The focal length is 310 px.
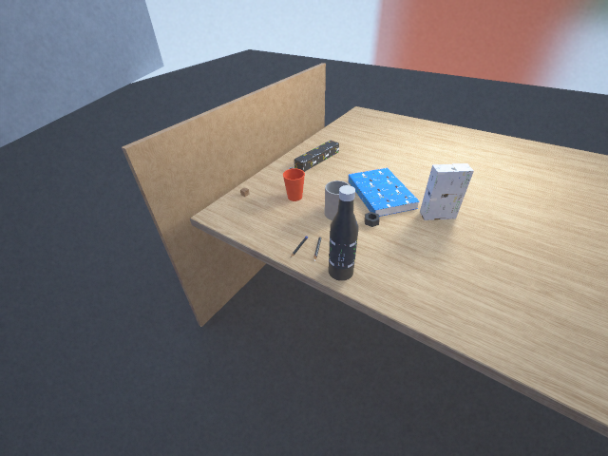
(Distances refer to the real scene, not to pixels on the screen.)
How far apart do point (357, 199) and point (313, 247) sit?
0.250m

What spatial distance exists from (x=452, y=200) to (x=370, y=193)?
22.5 cm

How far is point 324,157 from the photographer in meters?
1.147

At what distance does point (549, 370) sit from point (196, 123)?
111.3cm

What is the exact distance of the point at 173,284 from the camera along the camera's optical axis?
166.2cm

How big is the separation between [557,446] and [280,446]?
0.957m

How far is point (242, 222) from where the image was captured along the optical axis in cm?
89.0

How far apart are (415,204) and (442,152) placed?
0.404m

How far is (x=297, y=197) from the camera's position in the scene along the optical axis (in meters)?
0.953

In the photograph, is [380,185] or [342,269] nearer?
[342,269]

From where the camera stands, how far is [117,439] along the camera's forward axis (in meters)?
1.121

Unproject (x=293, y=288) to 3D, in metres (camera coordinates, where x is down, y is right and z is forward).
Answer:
(0.315, -0.057, 1.623)

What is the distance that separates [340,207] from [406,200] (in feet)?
1.234

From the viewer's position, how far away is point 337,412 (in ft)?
3.839

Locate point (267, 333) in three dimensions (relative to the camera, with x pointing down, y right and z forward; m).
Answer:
(0.486, -0.168, 1.427)

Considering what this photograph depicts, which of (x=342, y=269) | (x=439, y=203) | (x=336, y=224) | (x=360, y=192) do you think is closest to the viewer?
(x=336, y=224)

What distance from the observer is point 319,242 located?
80.8 centimetres

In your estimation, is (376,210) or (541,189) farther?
(541,189)

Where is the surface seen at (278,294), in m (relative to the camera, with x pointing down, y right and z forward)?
(0.343, -0.129, 1.593)

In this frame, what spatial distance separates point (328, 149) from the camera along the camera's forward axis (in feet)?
3.752

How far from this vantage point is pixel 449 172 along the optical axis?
77.9 cm

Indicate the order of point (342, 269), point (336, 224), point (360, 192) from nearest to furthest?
point (336, 224) < point (342, 269) < point (360, 192)

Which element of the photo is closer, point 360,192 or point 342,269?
point 342,269
